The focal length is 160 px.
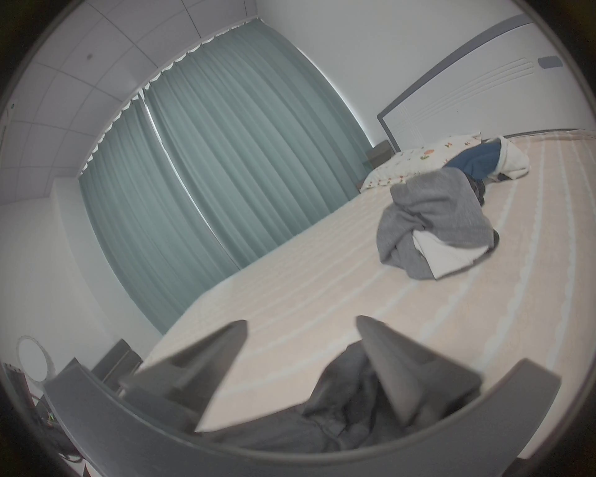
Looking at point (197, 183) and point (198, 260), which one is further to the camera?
point (198, 260)

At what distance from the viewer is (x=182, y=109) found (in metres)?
1.098

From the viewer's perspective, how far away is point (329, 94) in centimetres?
120.8

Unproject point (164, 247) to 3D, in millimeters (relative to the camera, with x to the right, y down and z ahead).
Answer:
(-1366, 87, 1363)

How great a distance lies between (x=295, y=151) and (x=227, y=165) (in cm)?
61.5

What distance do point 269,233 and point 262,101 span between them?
122.7cm

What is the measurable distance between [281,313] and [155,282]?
1.939 m

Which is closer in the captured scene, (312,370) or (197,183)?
(312,370)

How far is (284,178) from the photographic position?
1337 millimetres

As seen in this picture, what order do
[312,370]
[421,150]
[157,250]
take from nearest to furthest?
[312,370], [421,150], [157,250]

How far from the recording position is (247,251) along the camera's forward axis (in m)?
1.440

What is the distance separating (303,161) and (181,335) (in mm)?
1471

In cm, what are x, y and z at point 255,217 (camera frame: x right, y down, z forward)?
(-37.3, -18.7, 138.1)

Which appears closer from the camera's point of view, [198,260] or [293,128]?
[293,128]

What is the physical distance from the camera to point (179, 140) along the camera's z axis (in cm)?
117.1

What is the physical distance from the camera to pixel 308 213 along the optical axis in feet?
4.633

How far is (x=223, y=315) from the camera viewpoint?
55.4 cm

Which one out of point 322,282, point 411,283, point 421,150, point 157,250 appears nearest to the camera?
point 411,283

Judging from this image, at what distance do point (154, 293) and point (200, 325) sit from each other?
158.9cm

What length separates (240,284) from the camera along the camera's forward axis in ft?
2.692

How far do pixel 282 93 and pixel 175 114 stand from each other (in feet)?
3.533

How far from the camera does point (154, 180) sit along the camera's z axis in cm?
121.9

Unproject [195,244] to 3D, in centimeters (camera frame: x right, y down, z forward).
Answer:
(-97.7, 5.5, 138.3)
